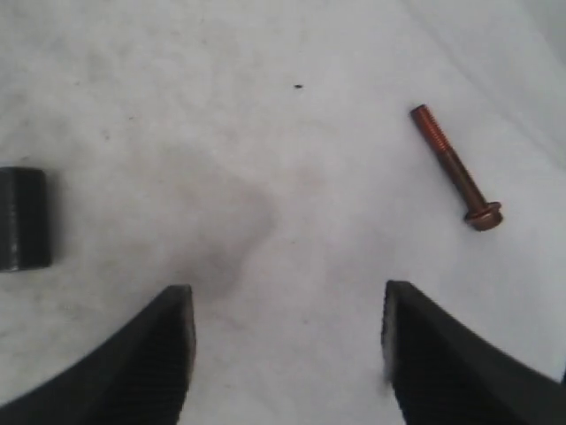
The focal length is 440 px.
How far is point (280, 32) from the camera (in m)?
0.21
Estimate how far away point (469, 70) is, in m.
0.26
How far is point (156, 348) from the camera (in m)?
0.09
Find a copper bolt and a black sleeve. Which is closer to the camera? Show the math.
Copper bolt: pixel (455, 168), depth: about 23.3 cm
Black sleeve: pixel (22, 217), depth: about 14.0 cm
Depths: 14.0 < 23.3
Closer to the camera: black sleeve
